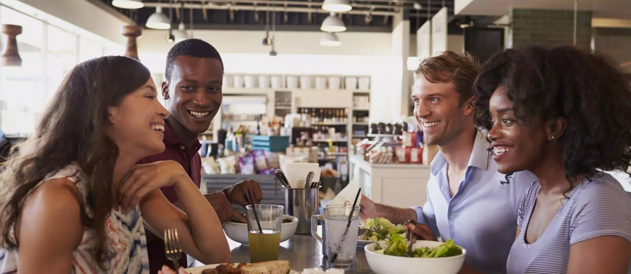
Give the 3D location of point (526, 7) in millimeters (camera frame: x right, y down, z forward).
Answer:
(2749, -1695, 7211)

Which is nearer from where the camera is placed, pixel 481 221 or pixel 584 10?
pixel 481 221

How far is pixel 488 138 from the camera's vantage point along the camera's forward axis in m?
1.50

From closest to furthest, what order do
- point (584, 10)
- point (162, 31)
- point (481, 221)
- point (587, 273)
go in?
1. point (587, 273)
2. point (481, 221)
3. point (584, 10)
4. point (162, 31)

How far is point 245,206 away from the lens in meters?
1.86

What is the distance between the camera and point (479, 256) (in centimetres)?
202

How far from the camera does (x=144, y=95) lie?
147 centimetres

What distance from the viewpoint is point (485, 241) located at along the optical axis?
1987mm

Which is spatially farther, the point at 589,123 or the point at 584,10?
the point at 584,10

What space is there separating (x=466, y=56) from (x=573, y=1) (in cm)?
527

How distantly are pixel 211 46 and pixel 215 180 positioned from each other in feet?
11.3

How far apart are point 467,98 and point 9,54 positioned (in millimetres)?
5045

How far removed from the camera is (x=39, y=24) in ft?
27.0

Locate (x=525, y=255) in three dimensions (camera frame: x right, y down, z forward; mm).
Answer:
(561, 318, 1479)

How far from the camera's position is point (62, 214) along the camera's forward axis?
1231 millimetres

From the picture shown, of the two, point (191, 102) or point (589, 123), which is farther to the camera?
point (191, 102)

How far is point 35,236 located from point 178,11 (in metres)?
11.6

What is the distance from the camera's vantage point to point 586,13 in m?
7.32

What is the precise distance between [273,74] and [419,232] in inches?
439

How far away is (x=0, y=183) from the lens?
134 cm

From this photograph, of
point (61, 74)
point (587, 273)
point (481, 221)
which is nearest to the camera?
point (587, 273)

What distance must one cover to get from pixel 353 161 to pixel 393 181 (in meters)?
1.86

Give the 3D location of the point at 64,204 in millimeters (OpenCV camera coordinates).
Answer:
(-564, 152, 1243)
